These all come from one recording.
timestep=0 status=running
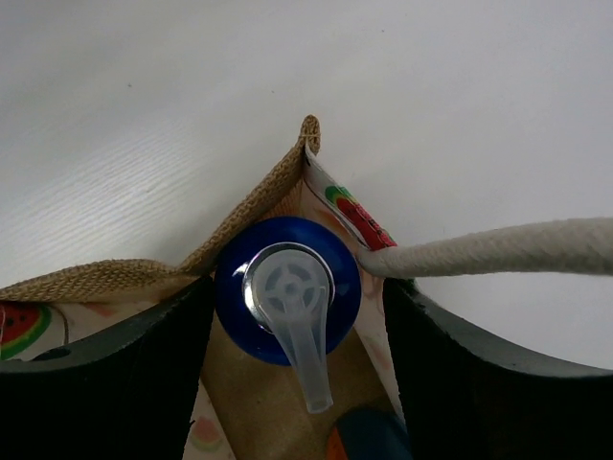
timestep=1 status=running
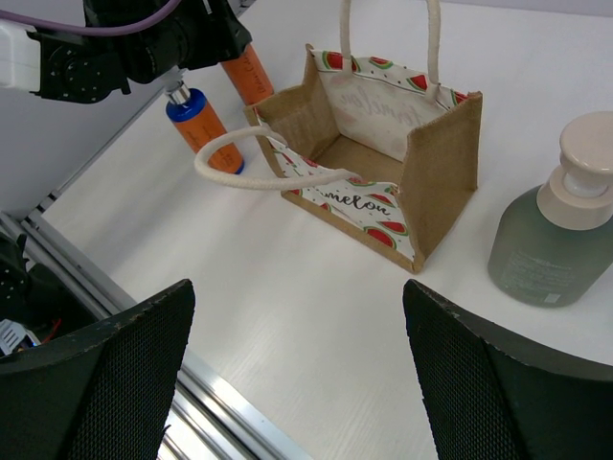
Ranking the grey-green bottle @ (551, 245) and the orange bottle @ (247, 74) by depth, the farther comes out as the orange bottle.
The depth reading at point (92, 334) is 9.0 cm.
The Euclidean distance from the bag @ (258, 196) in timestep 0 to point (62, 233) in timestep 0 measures 21.4 cm.
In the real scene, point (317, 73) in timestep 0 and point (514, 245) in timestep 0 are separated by 25.8 cm, point to point.
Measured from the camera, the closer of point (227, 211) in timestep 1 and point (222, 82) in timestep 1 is point (227, 211) in timestep 1.
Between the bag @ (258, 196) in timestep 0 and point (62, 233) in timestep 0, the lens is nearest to the bag @ (258, 196) in timestep 0.
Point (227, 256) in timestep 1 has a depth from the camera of 50.7 cm.
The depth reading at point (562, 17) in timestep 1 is 55.8 cm.
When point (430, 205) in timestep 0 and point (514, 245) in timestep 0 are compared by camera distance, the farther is point (430, 205) in timestep 0.
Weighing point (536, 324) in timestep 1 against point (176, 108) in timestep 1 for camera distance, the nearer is point (536, 324) in timestep 1.
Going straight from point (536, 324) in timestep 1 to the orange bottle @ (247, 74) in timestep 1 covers 47.3 cm.
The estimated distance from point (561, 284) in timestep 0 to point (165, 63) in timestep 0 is 34.5 cm.
